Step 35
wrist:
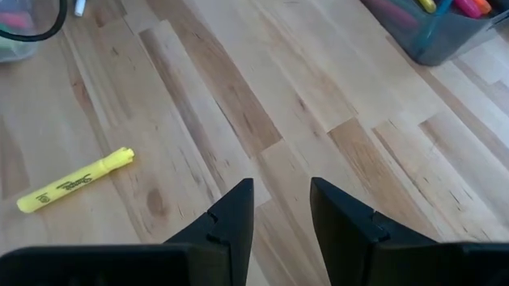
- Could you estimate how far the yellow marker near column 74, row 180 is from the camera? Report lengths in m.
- 0.275 metres
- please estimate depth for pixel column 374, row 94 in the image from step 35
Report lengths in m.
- 0.298 metres
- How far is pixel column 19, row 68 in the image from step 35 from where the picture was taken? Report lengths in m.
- 0.350 metres
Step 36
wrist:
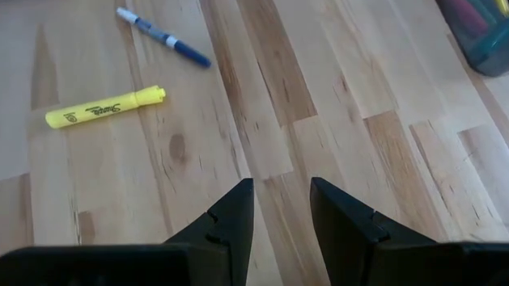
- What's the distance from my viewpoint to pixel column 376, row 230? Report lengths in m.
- 0.062 metres
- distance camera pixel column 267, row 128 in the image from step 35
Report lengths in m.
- 0.295 metres
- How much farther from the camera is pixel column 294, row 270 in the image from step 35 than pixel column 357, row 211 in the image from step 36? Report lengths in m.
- 0.173 metres
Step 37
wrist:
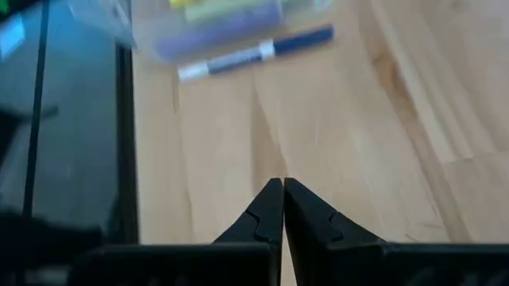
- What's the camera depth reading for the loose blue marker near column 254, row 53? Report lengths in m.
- 0.224 metres
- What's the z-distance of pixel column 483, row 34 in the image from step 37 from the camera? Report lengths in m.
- 0.166 metres
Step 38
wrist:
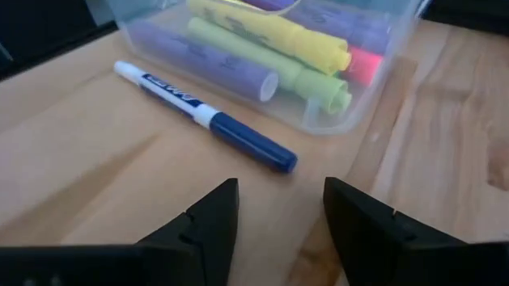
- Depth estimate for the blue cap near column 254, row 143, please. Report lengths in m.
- 0.112 metres
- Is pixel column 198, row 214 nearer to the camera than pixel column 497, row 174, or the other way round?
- Pixel column 198, row 214
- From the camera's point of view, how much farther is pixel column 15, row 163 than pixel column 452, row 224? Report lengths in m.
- 0.022 metres
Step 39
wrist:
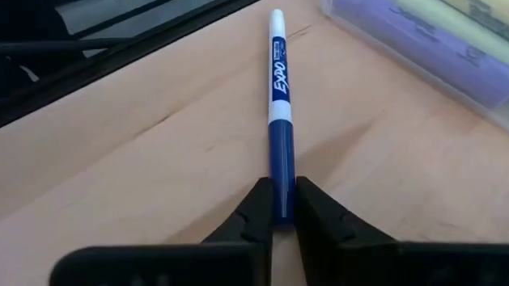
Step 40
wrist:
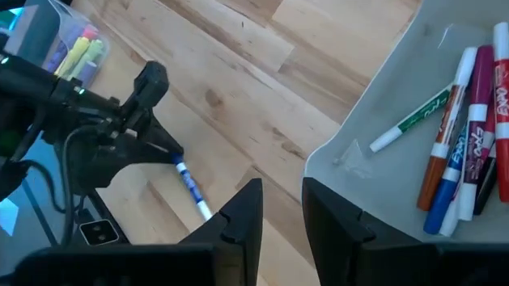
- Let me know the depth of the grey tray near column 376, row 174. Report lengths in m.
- 0.243 metres
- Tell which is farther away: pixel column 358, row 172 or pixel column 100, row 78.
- Pixel column 100, row 78
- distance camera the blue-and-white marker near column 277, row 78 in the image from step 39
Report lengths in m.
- 0.104 metres
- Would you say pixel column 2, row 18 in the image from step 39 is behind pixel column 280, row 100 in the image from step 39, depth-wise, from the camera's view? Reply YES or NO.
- YES
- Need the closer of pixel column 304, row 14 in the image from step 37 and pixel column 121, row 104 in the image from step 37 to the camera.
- Pixel column 304, row 14 in the image from step 37
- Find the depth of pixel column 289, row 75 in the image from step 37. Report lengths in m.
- 0.208 metres
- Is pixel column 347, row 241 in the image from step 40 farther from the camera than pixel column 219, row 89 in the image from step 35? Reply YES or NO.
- NO
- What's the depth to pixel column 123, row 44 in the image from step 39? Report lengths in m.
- 0.129 metres
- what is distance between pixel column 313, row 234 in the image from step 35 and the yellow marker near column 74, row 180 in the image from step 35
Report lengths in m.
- 0.253 metres
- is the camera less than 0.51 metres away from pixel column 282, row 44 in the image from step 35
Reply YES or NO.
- YES
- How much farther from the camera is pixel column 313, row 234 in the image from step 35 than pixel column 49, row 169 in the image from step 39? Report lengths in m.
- 0.157 metres
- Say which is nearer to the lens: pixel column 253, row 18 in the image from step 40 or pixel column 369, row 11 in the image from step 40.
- Pixel column 369, row 11 in the image from step 40
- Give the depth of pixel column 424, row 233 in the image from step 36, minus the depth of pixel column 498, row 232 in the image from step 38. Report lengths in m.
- 0.155 metres
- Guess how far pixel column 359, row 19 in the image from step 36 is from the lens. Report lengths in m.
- 0.311 metres
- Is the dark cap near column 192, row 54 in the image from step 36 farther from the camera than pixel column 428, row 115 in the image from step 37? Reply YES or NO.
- YES
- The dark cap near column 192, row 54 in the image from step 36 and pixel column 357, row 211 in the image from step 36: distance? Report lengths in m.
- 0.274 metres
